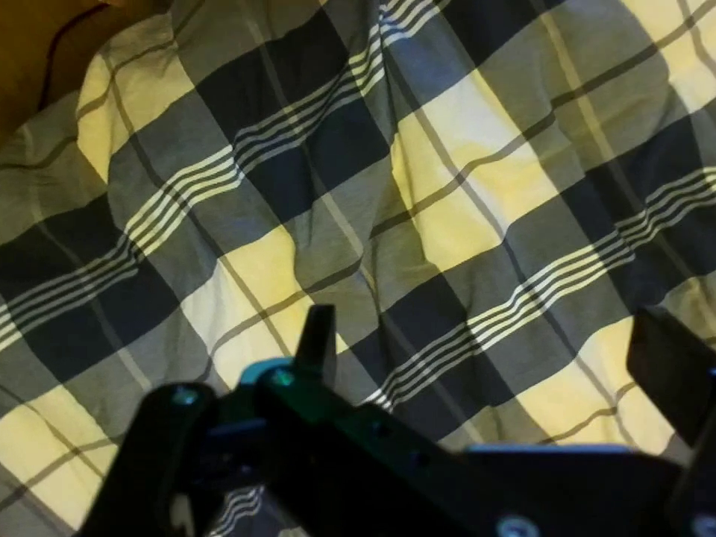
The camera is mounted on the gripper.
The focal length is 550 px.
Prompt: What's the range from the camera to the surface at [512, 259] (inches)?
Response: The surface at [512, 259] lies at roughly 21.4 in from the camera.

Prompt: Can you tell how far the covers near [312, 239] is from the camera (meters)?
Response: The distance between the lens and the covers near [312, 239] is 0.533 m.

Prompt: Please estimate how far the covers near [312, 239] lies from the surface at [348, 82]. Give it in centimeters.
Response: As the crow flies, the covers near [312, 239] to the surface at [348, 82] is 14.9 cm.

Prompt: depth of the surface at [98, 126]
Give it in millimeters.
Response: The surface at [98, 126] lies at roughly 563 mm from the camera.

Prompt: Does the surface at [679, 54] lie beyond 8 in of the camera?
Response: Yes

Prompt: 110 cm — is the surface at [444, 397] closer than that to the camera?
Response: Yes

